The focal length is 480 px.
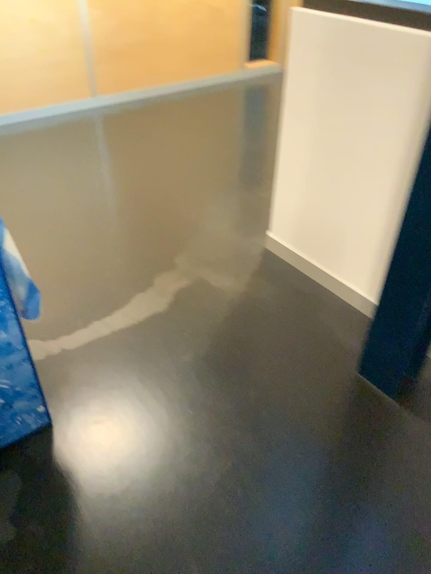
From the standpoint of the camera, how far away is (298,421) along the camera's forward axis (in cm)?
159

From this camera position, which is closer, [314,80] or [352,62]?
[352,62]

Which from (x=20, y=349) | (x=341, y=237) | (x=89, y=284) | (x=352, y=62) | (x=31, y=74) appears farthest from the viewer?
(x=31, y=74)

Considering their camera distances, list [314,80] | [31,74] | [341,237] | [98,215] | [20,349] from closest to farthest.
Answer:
[20,349] → [314,80] → [341,237] → [98,215] → [31,74]

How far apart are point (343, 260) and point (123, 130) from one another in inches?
97.2

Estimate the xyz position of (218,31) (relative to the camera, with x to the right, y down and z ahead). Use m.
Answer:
(0.03, -2.32, 4.43)

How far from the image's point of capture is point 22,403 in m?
1.42

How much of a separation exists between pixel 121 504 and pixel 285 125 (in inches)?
62.0

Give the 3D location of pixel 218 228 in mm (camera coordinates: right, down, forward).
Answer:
(17, -286, 2609)

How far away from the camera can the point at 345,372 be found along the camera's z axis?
1775 millimetres

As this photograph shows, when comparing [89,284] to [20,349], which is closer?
[20,349]

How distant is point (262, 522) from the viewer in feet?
4.32

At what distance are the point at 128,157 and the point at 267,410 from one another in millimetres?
2349

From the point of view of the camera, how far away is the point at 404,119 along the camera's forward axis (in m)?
1.58

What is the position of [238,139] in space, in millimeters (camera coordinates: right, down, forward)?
(181, -1097, 3682)

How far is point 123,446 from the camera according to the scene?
1.51 metres

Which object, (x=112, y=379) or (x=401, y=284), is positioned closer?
(x=401, y=284)

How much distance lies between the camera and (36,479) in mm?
1407

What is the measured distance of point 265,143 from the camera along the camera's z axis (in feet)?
11.7

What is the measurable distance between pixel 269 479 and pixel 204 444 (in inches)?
9.1

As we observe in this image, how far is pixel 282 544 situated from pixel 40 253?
174 centimetres

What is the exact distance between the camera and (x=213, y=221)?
2.67 meters

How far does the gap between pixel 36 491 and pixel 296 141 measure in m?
1.62
